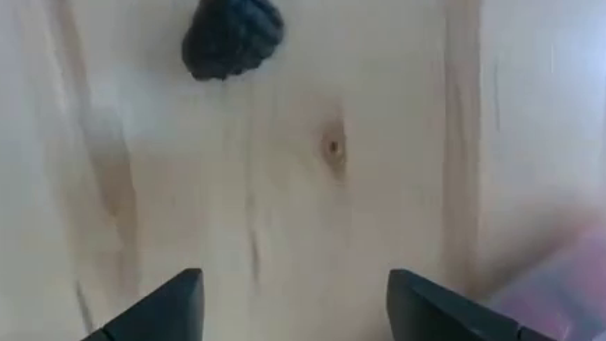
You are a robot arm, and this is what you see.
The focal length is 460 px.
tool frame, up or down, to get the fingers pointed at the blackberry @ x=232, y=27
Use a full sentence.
To aim directly at the blackberry @ x=232, y=27, the end effector must shift, in its own frame, up.

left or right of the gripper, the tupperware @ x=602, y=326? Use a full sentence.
In this image, the tupperware @ x=602, y=326 sits on the gripper's right.

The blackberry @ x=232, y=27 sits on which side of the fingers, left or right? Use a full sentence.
Relative to the end effector, the blackberry @ x=232, y=27 falls on the left.

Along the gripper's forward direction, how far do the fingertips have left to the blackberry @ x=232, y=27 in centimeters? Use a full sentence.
Ignoring sideways offset, the blackberry @ x=232, y=27 is ahead of the fingertips along the gripper's pointing direction by 2.4 centimeters.

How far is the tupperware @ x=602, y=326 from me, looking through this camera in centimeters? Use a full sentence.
The distance between the lens and the tupperware @ x=602, y=326 is 16.2 centimeters.

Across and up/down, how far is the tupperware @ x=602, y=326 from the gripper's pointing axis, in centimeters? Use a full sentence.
To line the gripper up with the tupperware @ x=602, y=326 in its own frame, it should move 11.1 centimeters to the right and 4.0 centimeters down.

